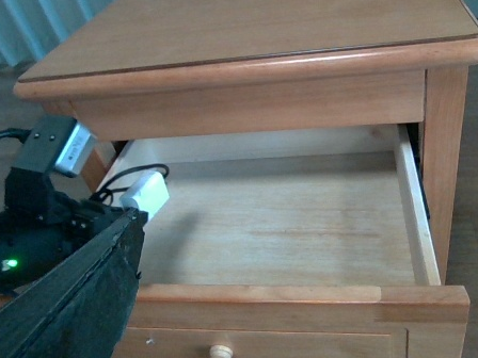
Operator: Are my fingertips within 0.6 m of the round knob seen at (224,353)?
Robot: Yes
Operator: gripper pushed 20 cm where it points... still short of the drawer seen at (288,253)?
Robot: Yes
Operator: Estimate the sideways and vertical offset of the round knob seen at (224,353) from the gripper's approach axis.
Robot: Left by 0.047 m, down by 0.252 m
